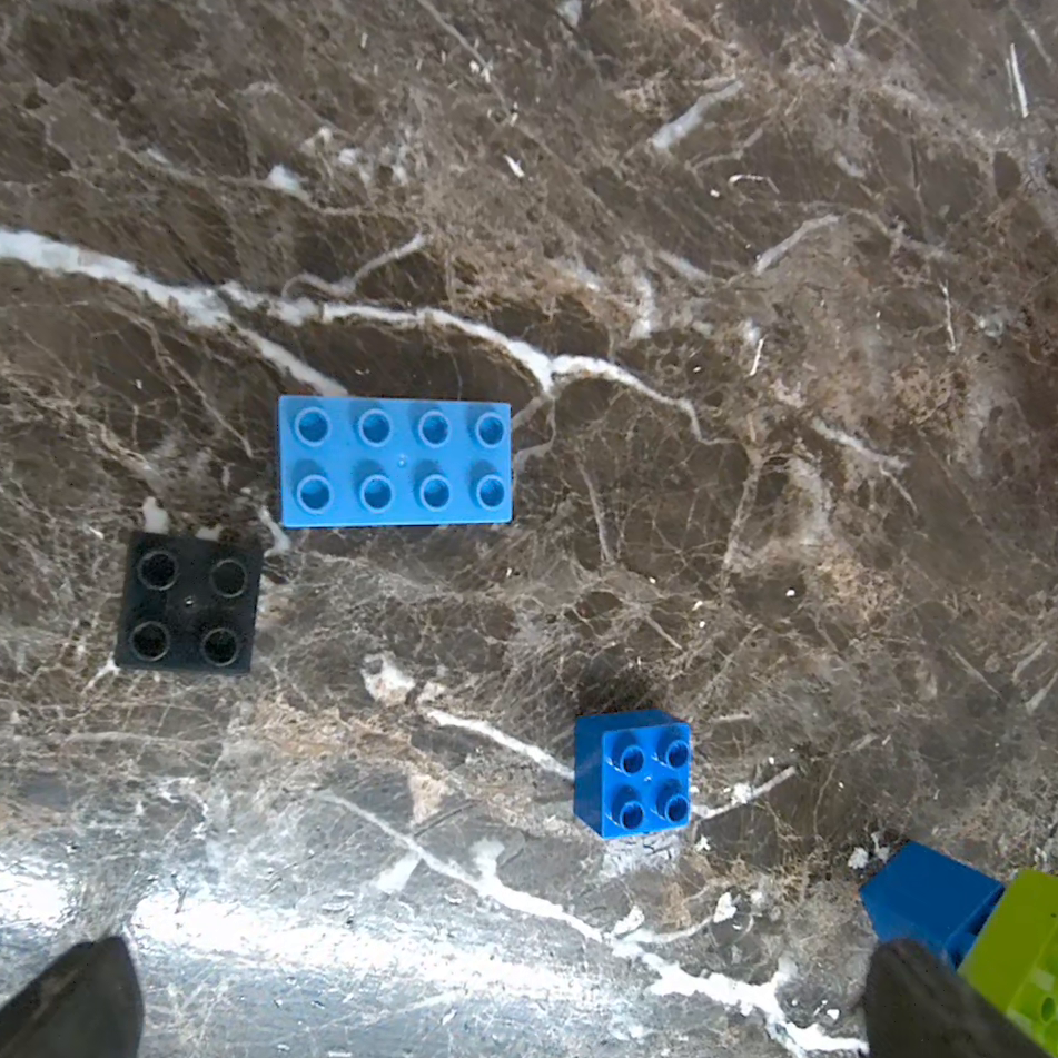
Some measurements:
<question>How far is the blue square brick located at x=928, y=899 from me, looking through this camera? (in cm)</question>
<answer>27.6 centimeters</answer>
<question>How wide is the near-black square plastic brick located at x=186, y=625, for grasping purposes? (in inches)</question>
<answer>1.2 inches</answer>
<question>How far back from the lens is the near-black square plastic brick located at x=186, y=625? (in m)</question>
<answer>0.186 meters</answer>
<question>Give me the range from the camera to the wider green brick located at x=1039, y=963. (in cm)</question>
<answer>23.8 centimeters</answer>
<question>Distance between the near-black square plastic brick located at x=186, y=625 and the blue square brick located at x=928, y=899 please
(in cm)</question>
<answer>27.4 centimeters</answer>
